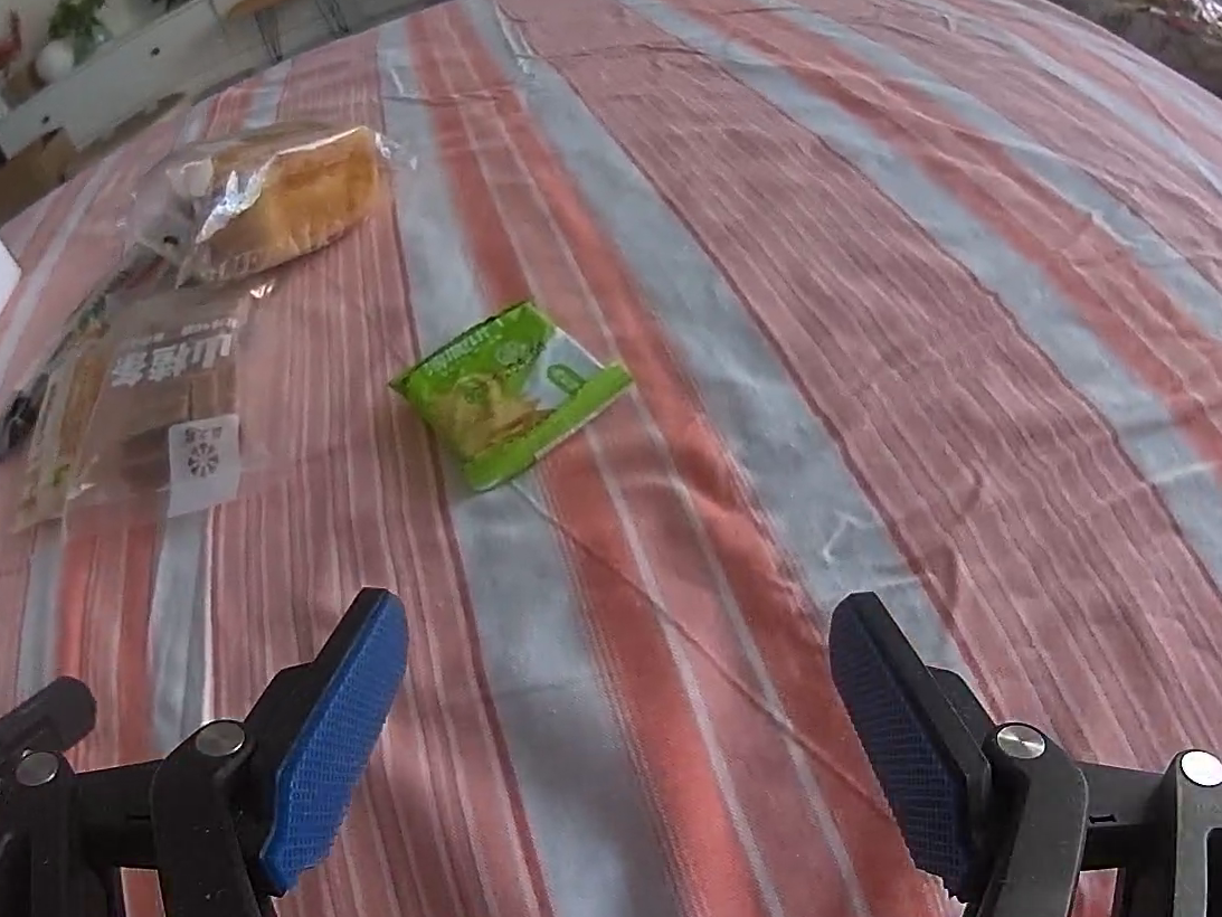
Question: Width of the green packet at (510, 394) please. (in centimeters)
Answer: 5.4

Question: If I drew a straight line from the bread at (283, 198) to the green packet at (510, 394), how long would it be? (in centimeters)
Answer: 14.9

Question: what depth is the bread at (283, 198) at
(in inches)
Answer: 10.3

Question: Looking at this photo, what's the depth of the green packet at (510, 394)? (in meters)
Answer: 0.210

